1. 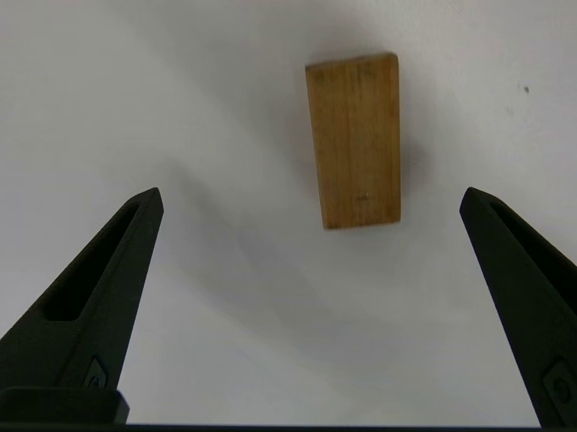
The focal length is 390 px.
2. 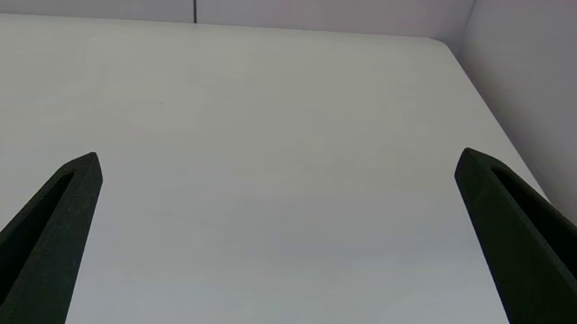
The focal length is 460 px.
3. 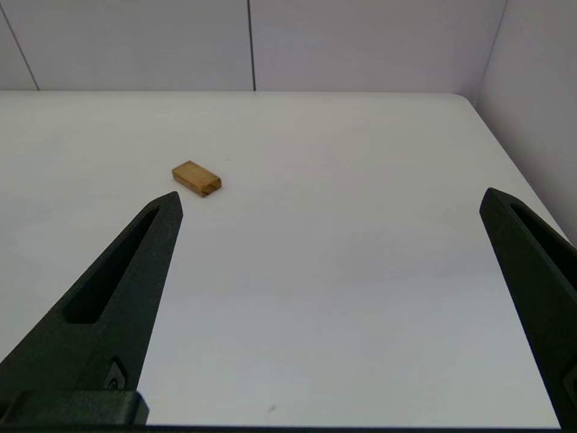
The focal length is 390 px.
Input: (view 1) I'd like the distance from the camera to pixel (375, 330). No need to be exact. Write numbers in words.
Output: twenty-two centimetres
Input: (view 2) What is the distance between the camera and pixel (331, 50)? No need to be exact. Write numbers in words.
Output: sixty-four centimetres
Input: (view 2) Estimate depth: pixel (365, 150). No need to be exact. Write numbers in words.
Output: forty-six centimetres
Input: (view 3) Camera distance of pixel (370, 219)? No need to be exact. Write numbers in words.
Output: forty centimetres
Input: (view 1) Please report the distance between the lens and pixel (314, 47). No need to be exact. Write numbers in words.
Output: sixteen centimetres
